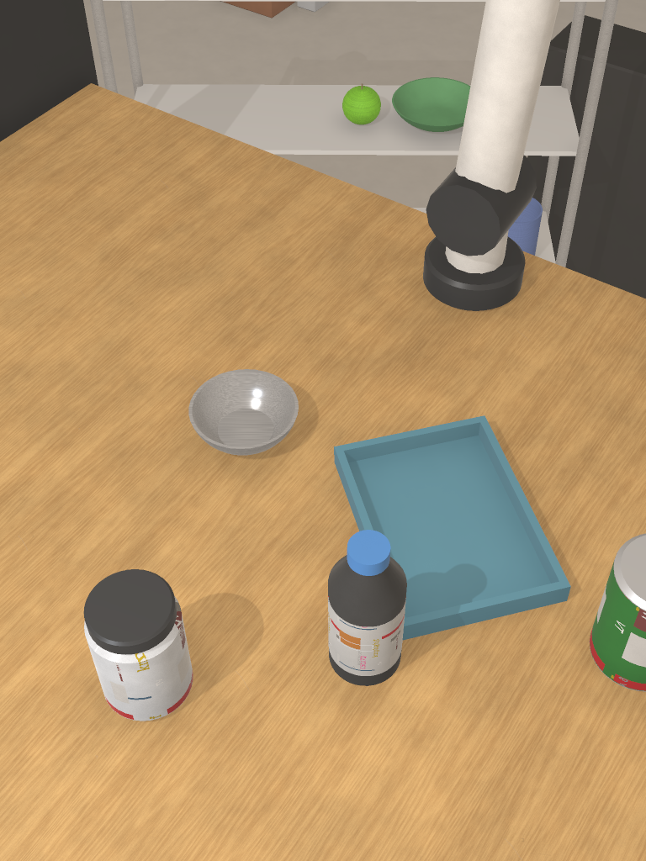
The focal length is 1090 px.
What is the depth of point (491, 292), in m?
1.11
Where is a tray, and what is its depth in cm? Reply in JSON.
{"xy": [452, 524], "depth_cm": 94.0}
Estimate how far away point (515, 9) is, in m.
0.90
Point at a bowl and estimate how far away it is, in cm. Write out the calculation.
Position in the image: (243, 411)
Opposite edges: (188, 412), (297, 412)
Size in pixels = 297 - 188 = 109 px
Real size ≈ 9.9 cm
Distance = focal length * real size / size in pixels = 1090 * 9.9 / 109 = 99.0 cm
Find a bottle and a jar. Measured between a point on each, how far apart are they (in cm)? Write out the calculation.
Bottle: at (366, 610), depth ≈ 76.6 cm
Jar: at (138, 644), depth ≈ 74.3 cm
Difference in the image plane ≈ 15.7 cm
Depth difference = 76.6 - 74.3 = 2.3 cm
Distance = sqrt(difference in the image plane^2 + depth difference^2) = sqrt(15.7^2 + 2.3^2) = 15.9 cm
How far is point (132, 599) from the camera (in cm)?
76.5
